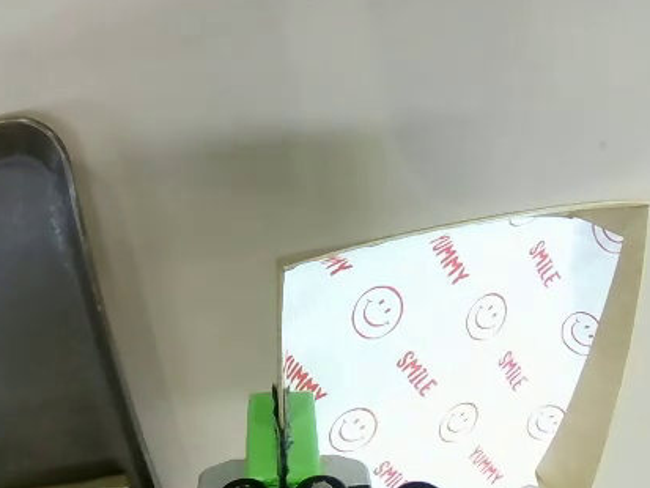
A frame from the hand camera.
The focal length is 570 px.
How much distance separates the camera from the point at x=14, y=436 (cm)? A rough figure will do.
Close to 32 cm.
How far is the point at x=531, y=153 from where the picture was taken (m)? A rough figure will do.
0.34 m.
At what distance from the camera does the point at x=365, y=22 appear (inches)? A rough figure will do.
12 in from the camera.
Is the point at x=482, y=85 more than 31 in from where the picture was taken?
No.
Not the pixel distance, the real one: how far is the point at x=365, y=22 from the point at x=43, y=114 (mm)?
They're about 189 mm apart.
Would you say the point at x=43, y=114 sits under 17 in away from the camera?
Yes.
